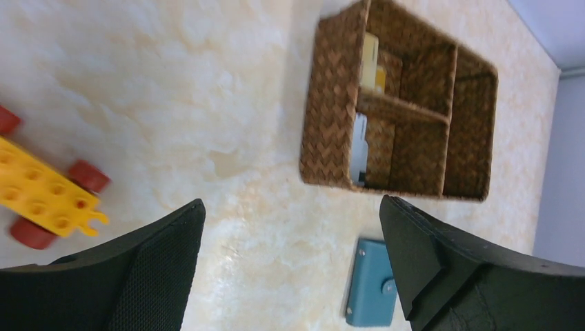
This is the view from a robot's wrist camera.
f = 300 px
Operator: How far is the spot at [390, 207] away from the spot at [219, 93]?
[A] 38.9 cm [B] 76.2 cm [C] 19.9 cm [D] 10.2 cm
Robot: [C]
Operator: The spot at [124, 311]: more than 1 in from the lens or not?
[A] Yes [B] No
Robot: [A]
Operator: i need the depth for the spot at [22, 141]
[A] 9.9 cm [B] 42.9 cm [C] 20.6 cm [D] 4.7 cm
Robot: [C]
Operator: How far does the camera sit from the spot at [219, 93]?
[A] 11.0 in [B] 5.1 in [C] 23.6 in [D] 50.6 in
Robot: [A]
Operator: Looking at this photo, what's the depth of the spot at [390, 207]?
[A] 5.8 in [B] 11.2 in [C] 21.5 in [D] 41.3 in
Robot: [A]
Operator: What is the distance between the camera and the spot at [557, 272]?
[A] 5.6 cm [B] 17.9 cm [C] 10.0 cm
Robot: [A]
